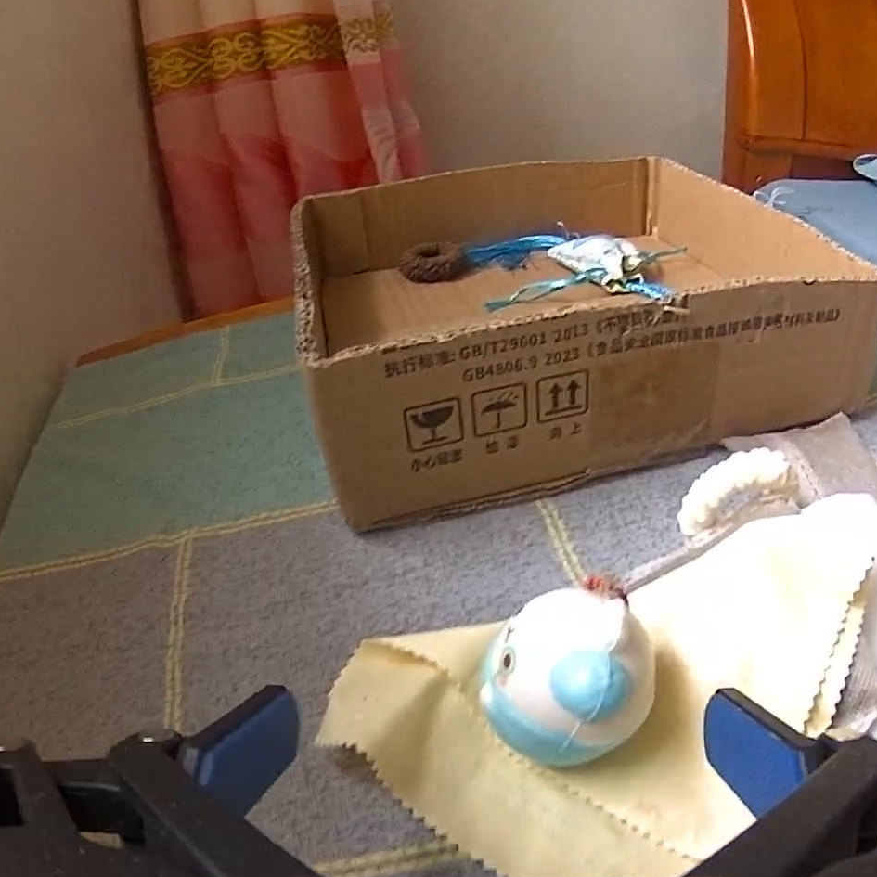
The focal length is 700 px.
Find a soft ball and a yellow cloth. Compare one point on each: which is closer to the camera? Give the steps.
Soft ball: pixel (570, 668), depth ≈ 15.8 cm
Yellow cloth: pixel (761, 613), depth ≈ 18.6 cm
Compare the depths: 15.8 < 18.6
Closer to the camera: soft ball
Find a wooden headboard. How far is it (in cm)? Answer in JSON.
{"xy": [874, 32], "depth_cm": 89.6}
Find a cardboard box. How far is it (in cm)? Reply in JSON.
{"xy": [442, 400], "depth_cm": 23.1}
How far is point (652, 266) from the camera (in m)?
0.411
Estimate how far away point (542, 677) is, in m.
0.161
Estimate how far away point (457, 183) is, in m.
0.409
